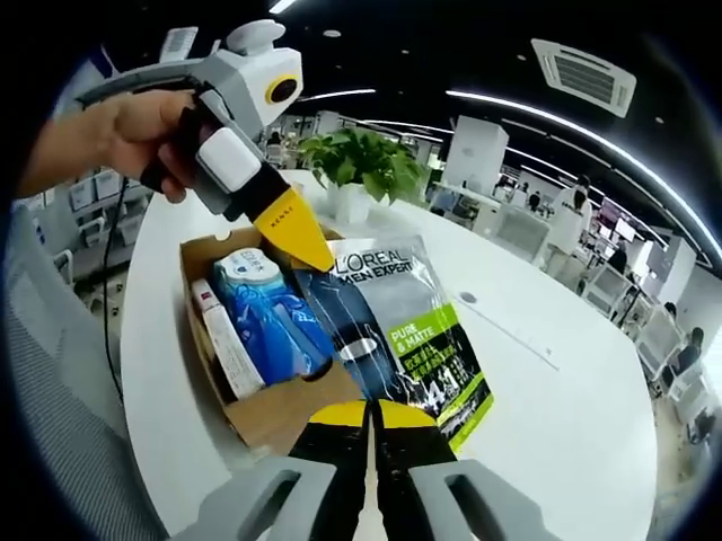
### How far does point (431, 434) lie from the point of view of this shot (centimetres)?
In this image, the depth of point (431, 434) is roughly 7.3 cm.

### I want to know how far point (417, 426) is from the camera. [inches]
From where the picture was taken, point (417, 426) is about 3.1 in away.

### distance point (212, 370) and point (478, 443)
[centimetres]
In the real scene, point (212, 370) and point (478, 443) are separated by 31.3 cm, point to point.

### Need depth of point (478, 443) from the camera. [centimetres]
Point (478, 443) appears at a camera distance of 20.9 cm.

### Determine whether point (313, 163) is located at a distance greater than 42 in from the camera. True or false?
false

